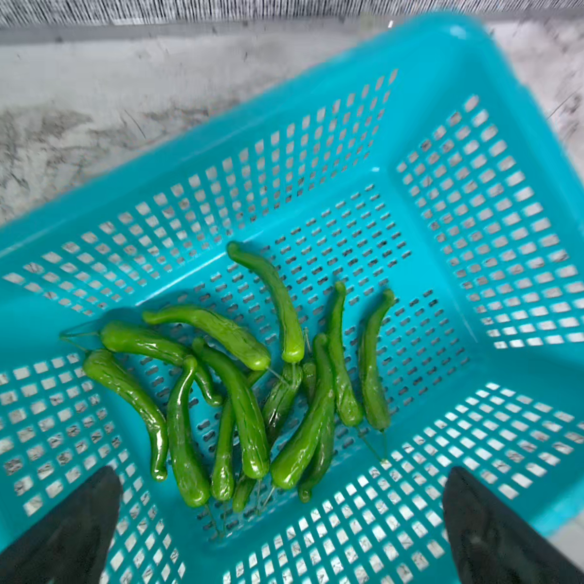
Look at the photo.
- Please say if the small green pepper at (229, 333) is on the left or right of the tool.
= left
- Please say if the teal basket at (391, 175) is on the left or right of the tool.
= right
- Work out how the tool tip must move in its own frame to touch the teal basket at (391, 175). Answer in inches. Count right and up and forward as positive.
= 4, 2, 9
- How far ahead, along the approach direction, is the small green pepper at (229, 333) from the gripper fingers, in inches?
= 5
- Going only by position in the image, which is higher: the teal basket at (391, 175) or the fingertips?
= the teal basket at (391, 175)
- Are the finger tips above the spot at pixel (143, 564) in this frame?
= yes
